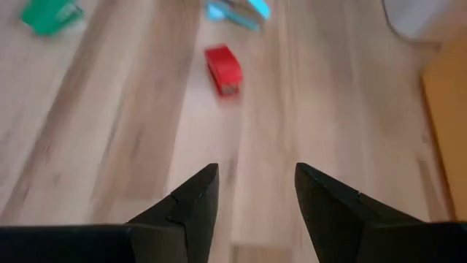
What's the left-right separation from the fingertips to the red stapler? [inches] Return JSON. Positive means right.
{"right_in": -0.9}
you need to point at the red stapler - up or down in your camera picture? Return JSON.
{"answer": "up"}
What is the forward (approach-axis) distance from the jaw tips to the red stapler? [inches] Return JSON.
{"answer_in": 2.8}
